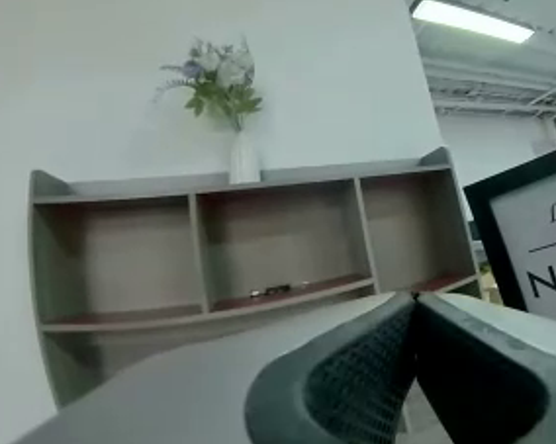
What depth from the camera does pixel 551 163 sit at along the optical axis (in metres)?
0.139

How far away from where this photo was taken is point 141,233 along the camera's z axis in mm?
998

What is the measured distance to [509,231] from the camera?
6.89 inches

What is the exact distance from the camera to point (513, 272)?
177 mm

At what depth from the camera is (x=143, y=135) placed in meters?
1.068

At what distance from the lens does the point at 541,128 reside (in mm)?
3782

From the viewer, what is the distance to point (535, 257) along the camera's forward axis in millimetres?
162

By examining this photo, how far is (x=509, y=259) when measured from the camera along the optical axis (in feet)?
0.584

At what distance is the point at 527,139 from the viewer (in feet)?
12.403
